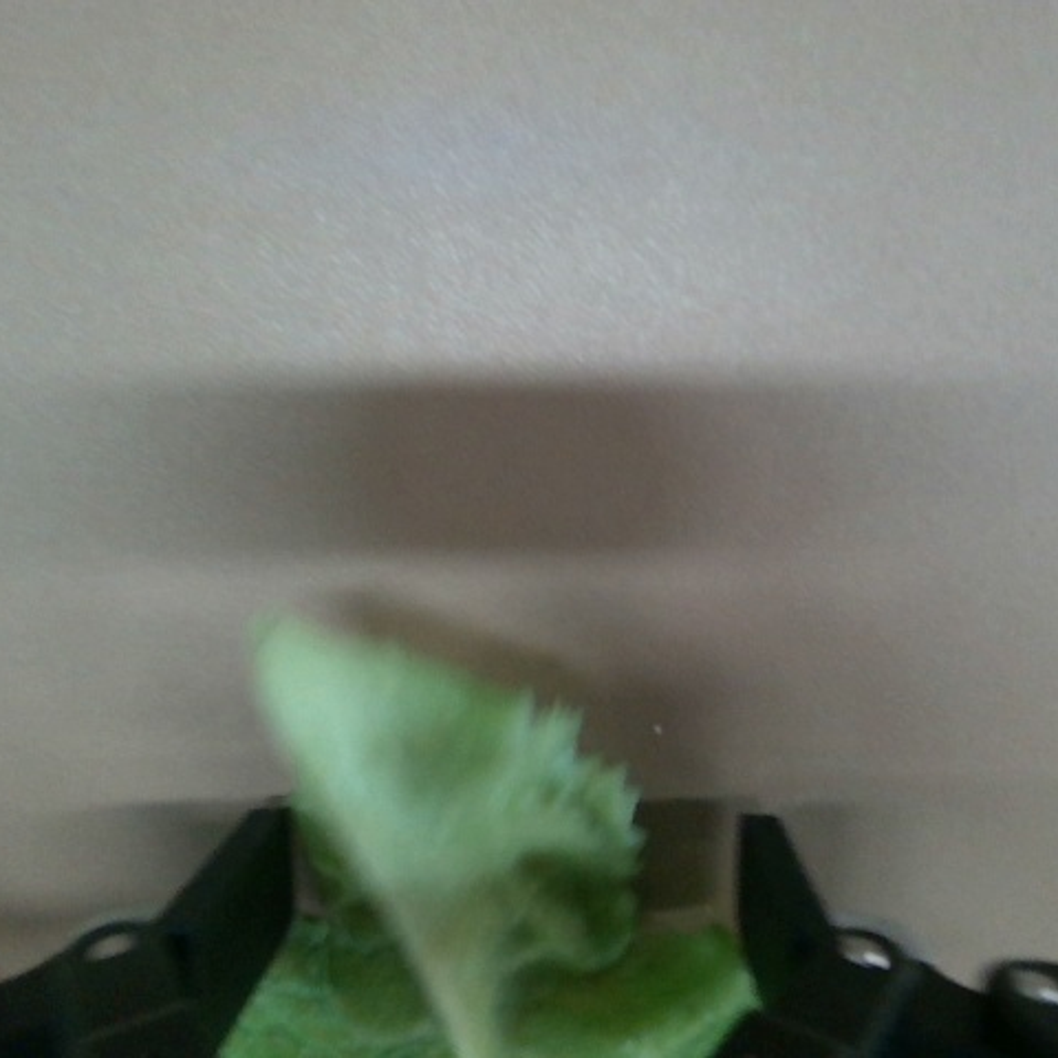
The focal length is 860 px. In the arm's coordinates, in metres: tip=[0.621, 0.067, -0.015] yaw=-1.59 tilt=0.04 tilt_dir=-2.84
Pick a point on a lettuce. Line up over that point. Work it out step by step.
Lettuce: pixel (472, 847)
Where the gripper would land: (522, 843)
Offset right in the image ≈ -0.005 m
Offset up in the image ≈ 0.020 m
Image right, in the arm's axes = (cos(yaw), sin(yaw)) = (cos(-1.59), sin(-1.59)) = (-0.019, -1.000)
Image up, in the arm's axes = (-sin(yaw), cos(yaw)) = (1.000, -0.019)
Move = offset right * image right + offset up * image up = -0.005 * (-0.019, -1.000) + 0.020 * (1.000, -0.019) = (0.020, 0.005) m
New position = tip + move = (0.621, 0.067) + (0.020, 0.005) = (0.641, 0.072) m
Distance to move = sqrt(0.020^2 + 0.005^2) = 0.021 m
Already lined up (within 0.02 m)? 0.021 >= 0.02, so no
